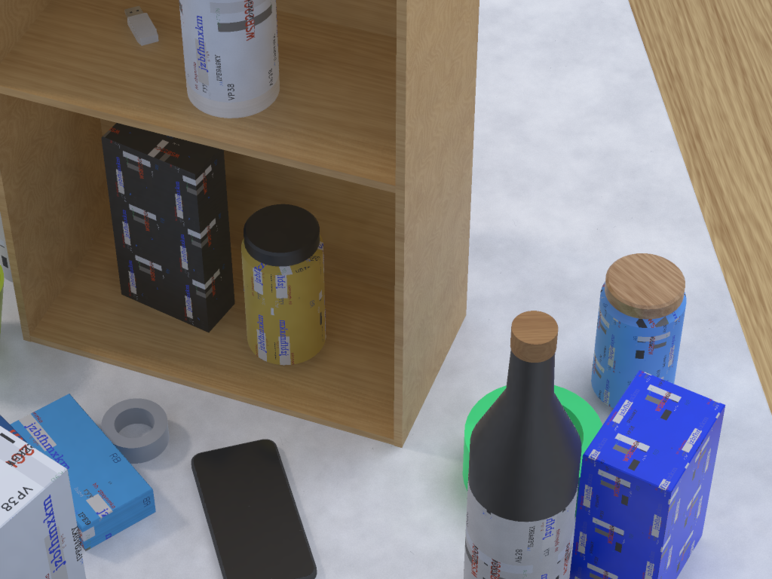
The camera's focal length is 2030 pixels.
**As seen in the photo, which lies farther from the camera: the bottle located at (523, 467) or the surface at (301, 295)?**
The surface at (301, 295)

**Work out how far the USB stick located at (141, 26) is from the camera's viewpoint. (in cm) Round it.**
154 cm

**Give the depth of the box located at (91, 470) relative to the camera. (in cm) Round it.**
157 cm

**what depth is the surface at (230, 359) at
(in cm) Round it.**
168 cm

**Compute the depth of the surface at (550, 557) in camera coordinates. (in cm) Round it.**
141 cm

